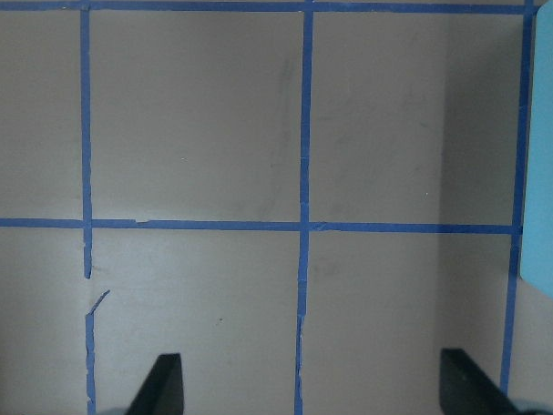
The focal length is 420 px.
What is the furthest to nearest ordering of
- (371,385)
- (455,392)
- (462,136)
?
(371,385) > (462,136) > (455,392)

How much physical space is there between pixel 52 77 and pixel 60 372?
13.54 inches

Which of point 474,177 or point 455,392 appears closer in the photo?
point 455,392

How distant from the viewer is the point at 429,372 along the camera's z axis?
0.497 meters

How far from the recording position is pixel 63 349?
501mm

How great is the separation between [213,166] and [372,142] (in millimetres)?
180

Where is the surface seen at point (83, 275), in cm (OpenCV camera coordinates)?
(-22.4, 7.9, 49.1)

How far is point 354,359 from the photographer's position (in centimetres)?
49.7

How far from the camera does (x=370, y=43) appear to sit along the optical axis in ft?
1.509

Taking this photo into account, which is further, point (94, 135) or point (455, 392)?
point (94, 135)

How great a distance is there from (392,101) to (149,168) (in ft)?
0.926

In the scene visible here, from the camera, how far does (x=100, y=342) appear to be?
500 millimetres

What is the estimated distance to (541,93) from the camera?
0.438 metres

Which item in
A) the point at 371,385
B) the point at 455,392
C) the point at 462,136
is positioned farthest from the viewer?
the point at 371,385

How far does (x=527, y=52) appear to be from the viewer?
0.457m

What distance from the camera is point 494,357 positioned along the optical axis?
0.494 meters

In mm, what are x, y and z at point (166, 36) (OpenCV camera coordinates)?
(-121, -188, 463)

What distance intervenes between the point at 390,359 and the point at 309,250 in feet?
0.530

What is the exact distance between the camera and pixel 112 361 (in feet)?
1.647

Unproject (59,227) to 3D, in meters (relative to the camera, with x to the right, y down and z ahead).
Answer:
(-0.249, 0.022, 0.486)

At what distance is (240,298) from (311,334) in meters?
0.093

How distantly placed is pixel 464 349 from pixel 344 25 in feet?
1.300

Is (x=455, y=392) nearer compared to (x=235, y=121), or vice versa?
(x=455, y=392)
